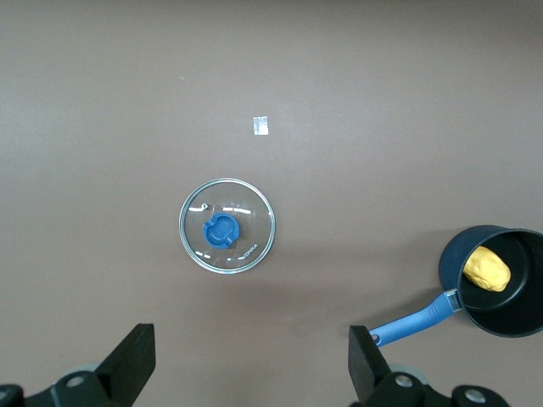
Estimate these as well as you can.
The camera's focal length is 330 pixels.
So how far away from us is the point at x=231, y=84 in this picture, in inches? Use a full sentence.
Seen from the camera, the point at x=231, y=84 lies at a depth of 22 inches.
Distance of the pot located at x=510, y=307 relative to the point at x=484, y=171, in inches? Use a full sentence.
As the crow flies, the point at x=484, y=171 to the pot located at x=510, y=307 is 9 inches.
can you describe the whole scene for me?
a dark blue pot with a lighter blue handle is tipped over on the right, with a yellow lump inside it. a clear round lid with a blue knob lies on a plain greyish surface, with a small pale sticker above it. two black gripper fingers show along the bottom edge.
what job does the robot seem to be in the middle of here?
handling cookware and its contents
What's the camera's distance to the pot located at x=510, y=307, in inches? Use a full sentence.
From the lens, the pot located at x=510, y=307 is about 22 inches away.
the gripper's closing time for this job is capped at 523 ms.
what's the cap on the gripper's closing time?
523 ms
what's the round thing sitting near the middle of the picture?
a clear lid with a blue knob
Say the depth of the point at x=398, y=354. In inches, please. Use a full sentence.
The camera is separated from the point at x=398, y=354 by 24 inches.
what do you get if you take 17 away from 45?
45 minus 17 is 28.
